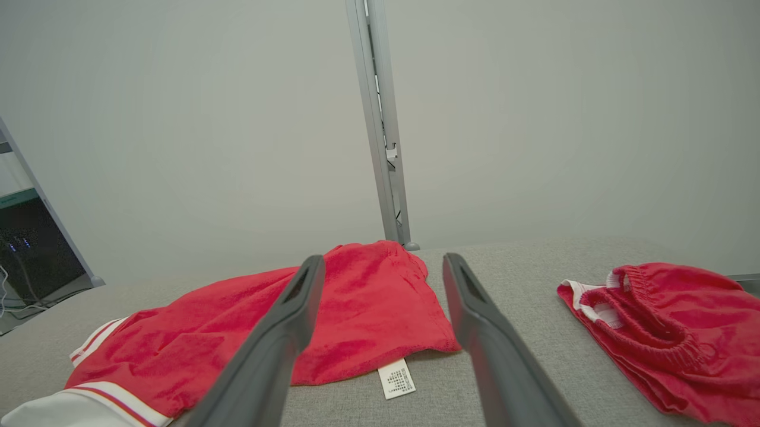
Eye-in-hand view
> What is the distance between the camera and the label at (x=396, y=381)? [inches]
Relative to the camera, the label at (x=396, y=381) sits at a depth of 9 in.
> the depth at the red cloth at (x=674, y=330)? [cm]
The distance from the camera to the red cloth at (x=674, y=330) is 20 cm.
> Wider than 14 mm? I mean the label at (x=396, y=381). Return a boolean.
true
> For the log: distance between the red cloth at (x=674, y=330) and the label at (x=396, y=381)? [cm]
The Euclidean distance from the red cloth at (x=674, y=330) to the label at (x=396, y=381) measures 21 cm.
